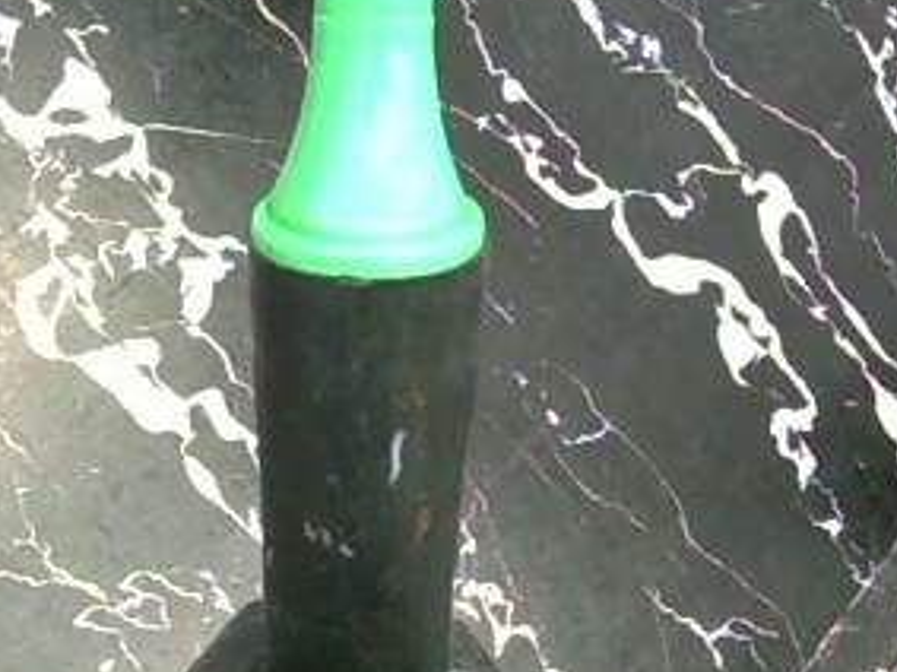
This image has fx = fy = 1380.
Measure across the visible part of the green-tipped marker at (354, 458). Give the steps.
Real span ≈ 1.4 cm
Endpoints: (264, 458), (464, 458)
Apparent span = 464 - 264 = 200 px
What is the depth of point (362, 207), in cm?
8.7
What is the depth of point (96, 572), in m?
0.31
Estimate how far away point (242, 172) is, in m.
0.34
